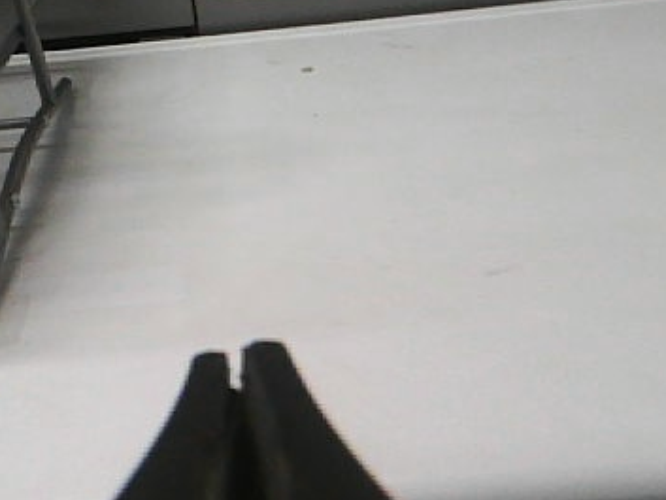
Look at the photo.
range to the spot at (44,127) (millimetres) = 557
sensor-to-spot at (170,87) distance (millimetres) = 639
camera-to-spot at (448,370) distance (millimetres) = 379
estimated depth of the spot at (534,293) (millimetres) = 419
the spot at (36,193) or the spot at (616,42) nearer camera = spot at (36,193)
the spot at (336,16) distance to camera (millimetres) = 712
